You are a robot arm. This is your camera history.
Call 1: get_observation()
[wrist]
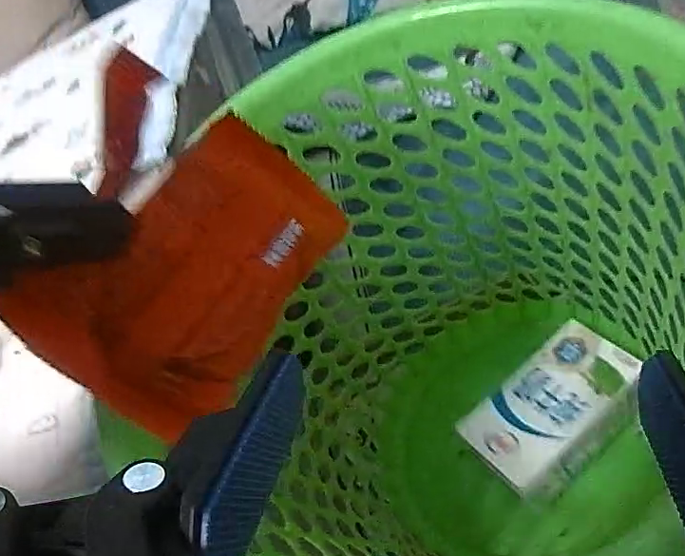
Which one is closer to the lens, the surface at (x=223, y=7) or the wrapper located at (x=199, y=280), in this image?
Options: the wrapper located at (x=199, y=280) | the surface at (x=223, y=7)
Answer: the wrapper located at (x=199, y=280)
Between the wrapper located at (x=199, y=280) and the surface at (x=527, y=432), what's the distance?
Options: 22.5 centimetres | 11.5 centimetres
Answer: 22.5 centimetres
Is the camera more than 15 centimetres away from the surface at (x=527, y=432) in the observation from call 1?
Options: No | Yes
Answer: Yes
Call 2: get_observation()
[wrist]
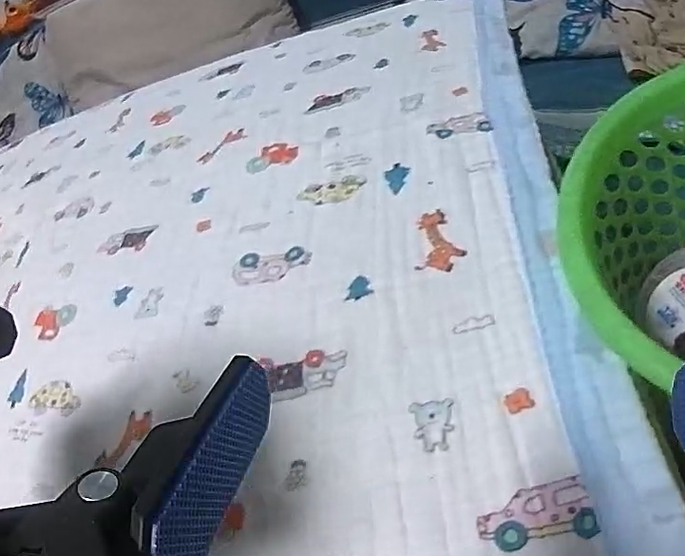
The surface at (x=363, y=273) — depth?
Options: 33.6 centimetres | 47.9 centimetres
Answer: 33.6 centimetres
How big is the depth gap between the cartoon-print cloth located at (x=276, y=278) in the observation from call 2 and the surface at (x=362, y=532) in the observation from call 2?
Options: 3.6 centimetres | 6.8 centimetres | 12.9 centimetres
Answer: 12.9 centimetres
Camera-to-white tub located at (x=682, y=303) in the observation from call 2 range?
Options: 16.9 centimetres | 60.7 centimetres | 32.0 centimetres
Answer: 32.0 centimetres
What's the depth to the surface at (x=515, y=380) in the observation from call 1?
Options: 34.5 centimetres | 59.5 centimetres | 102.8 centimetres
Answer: 34.5 centimetres
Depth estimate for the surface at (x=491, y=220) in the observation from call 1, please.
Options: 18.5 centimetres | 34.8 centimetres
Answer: 34.8 centimetres
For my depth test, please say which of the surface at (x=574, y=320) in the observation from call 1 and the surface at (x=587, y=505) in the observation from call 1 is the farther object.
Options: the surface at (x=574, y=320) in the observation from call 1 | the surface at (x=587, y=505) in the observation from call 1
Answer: the surface at (x=574, y=320) in the observation from call 1
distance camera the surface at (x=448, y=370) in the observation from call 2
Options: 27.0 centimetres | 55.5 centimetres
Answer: 27.0 centimetres
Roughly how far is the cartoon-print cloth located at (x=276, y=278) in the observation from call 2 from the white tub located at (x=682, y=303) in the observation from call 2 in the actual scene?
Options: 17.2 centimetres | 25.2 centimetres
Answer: 25.2 centimetres
